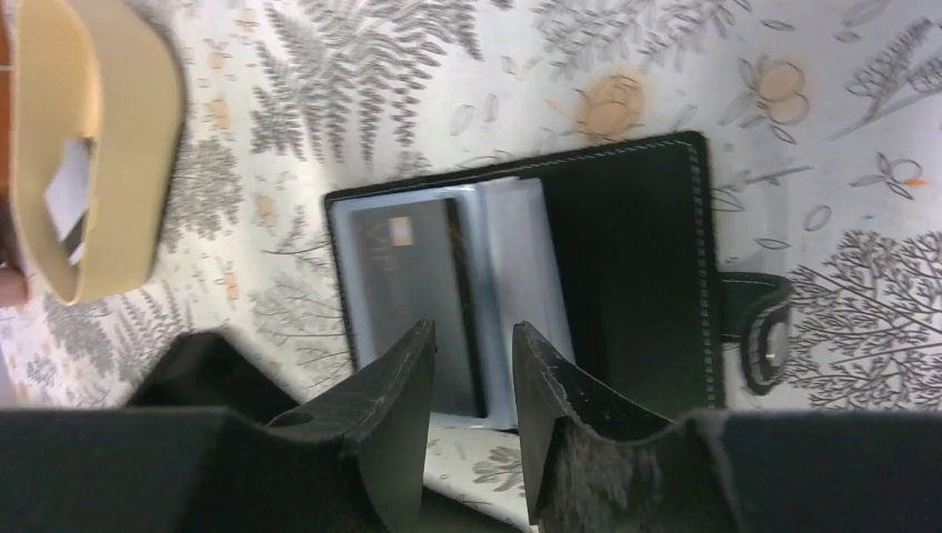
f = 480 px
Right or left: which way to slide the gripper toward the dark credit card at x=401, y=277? left
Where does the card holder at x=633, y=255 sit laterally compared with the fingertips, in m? right by 0.049 m
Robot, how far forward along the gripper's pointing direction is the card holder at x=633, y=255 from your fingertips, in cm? 1.6 cm
